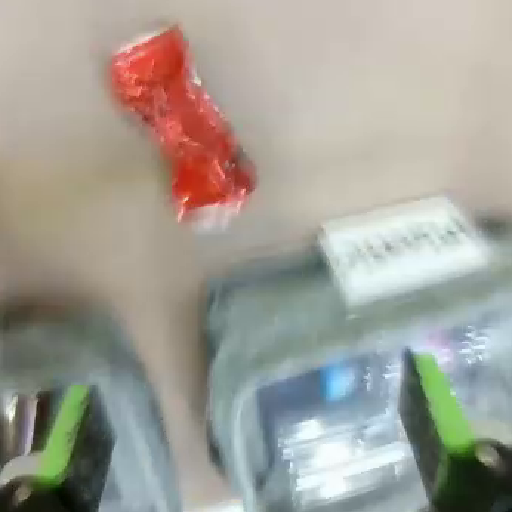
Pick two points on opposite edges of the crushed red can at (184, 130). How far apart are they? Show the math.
Real size: about 12.7 cm
Endpoints: (139, 38), (228, 219)
Apparent size = sqrt((228 - 139)^2 + (219 - 38)^2) = 202 px
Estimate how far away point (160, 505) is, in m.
0.374
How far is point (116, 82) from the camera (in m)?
0.303
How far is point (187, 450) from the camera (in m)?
0.452
